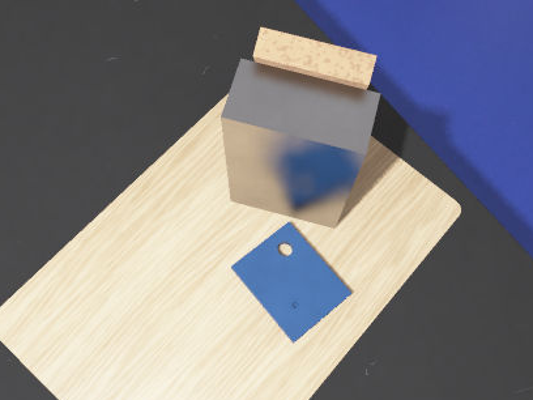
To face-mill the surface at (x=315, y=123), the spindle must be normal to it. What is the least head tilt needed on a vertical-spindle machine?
0 degrees

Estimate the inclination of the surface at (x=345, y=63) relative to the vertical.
71 degrees

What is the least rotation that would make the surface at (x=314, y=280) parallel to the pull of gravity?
90 degrees

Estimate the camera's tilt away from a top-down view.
22 degrees

